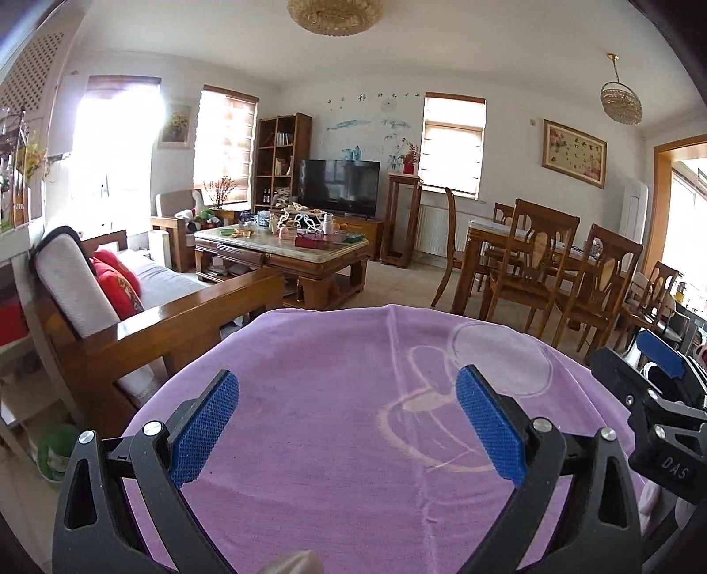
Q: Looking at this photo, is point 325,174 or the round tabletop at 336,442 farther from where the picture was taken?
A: Point 325,174
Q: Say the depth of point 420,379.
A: 30.6 cm
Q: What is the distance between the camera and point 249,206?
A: 396.6 cm
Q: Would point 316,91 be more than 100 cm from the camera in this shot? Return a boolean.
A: True
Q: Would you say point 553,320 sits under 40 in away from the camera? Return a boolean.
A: False
